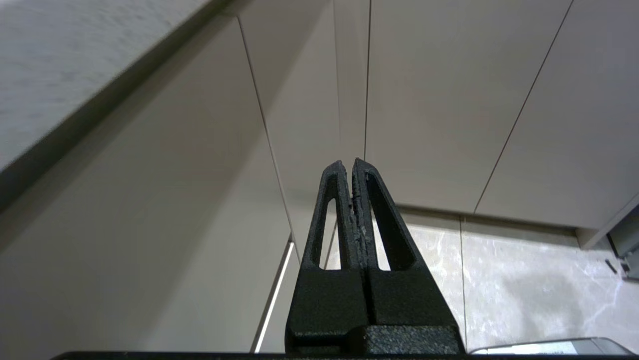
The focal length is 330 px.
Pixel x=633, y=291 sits 32.6 inches from the camera.
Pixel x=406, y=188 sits 36.2 inches from the camera.
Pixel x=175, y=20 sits 7.0 inches from the camera.
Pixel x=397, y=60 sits 25.3 inches from the camera.
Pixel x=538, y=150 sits 28.7 inches from the camera.
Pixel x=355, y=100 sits 28.9 inches from the camera.
